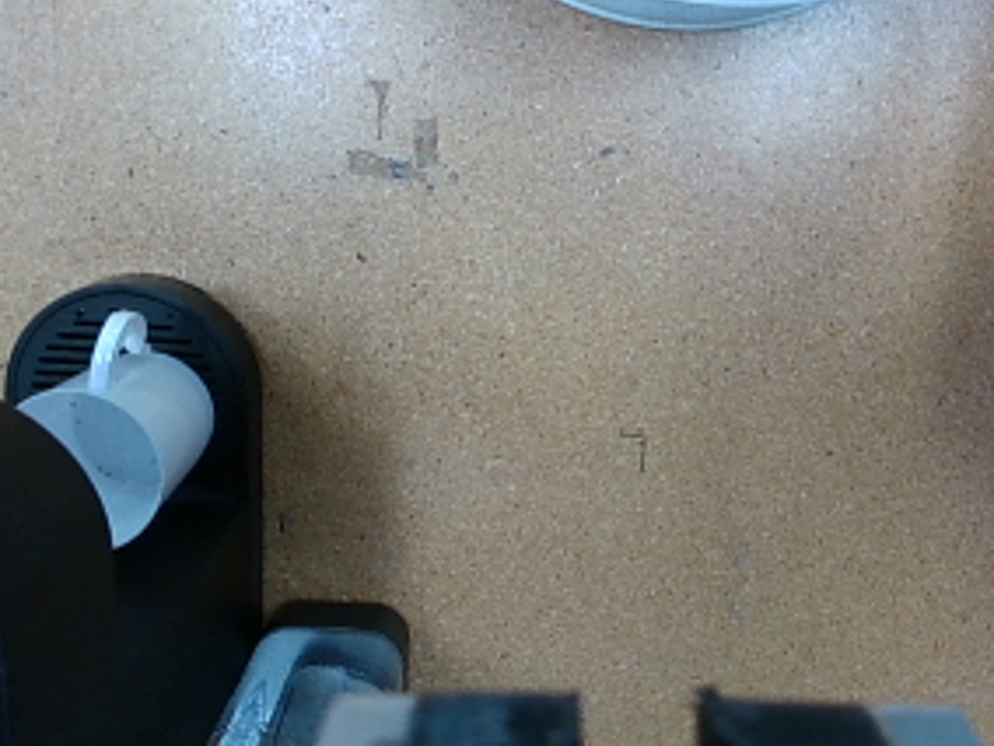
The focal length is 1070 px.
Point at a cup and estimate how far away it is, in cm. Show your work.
Location: (134, 418)
Edge pixels: (74, 375), (176, 481)
Size in pixels = sqrt((176 - 74)**2 + (481 - 375)**2) = 147 px
True size ~ 6.4 cm
Distance from the camera = focal length * true size / size in pixels = 1070 * 6.4 / 147 = 46.6 cm
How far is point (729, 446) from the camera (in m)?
0.56
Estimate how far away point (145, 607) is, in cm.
43.5
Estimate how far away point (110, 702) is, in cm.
37.1
